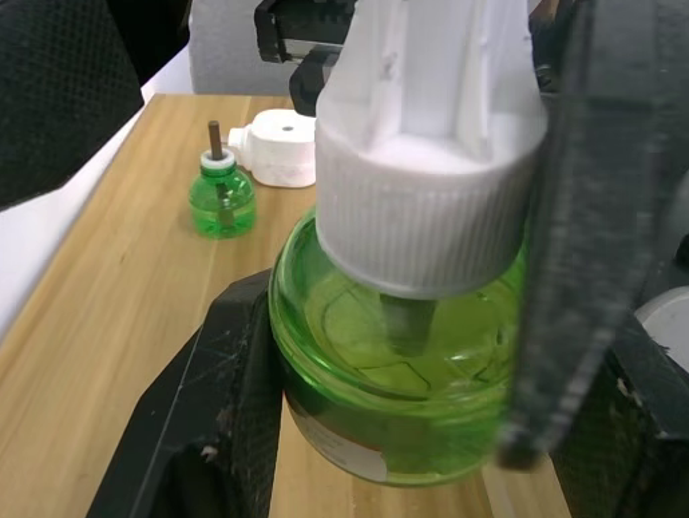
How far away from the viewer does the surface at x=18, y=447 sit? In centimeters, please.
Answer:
Its depth is about 27.5 centimeters.
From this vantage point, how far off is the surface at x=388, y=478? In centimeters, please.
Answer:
Its depth is about 8.1 centimeters.
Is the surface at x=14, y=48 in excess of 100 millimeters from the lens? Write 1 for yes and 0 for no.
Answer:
0
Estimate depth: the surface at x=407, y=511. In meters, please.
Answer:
The depth is 0.261 meters.
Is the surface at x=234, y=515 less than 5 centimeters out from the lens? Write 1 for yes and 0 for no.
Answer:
0
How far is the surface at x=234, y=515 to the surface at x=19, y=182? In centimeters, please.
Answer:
It's about 4.9 centimeters.
